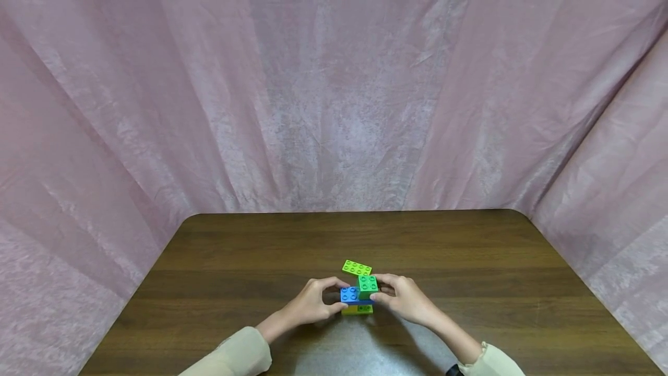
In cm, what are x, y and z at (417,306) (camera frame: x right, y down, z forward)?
(12.0, 20.0, 37.8)

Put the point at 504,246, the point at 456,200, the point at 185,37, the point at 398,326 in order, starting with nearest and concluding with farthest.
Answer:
the point at 185,37, the point at 398,326, the point at 504,246, the point at 456,200

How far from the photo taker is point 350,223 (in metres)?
0.74

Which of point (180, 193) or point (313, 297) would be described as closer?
point (313, 297)

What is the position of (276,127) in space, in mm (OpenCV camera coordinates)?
(-133, -143, 551)

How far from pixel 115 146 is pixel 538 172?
0.98 m

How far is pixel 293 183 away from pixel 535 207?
0.66 meters

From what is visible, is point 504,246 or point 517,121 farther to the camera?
point 504,246

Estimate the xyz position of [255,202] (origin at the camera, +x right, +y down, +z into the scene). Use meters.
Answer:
(-0.243, 0.054, 0.747)

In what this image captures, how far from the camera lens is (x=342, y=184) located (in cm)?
68.1

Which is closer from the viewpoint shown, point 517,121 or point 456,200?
point 517,121

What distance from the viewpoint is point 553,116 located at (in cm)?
49.0

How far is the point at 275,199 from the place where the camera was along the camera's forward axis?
72.7 cm

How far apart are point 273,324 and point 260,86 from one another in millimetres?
470

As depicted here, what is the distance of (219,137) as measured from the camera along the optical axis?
0.58 m

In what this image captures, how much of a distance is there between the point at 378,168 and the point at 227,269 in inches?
18.12

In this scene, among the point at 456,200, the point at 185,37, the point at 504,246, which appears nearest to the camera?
the point at 185,37

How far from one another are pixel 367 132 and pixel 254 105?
246mm

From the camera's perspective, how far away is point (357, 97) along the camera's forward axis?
0.51 metres

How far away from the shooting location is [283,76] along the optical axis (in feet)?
1.55

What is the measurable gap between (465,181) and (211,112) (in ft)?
2.12

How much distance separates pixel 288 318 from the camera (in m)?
0.41

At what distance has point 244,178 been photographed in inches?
26.37
